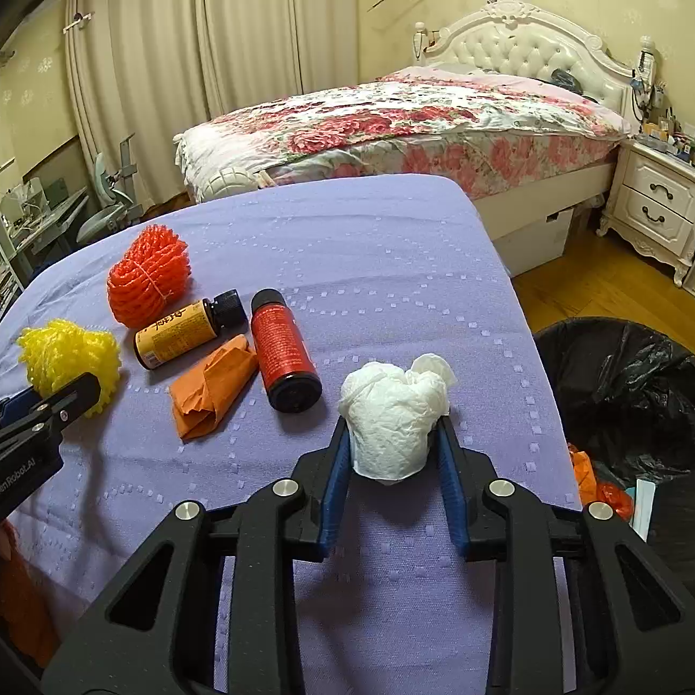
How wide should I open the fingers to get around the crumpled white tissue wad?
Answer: 3.6 centimetres
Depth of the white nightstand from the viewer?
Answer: 104.5 centimetres
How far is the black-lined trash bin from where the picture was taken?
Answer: 23.5 centimetres
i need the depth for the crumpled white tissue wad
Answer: 10.5 centimetres
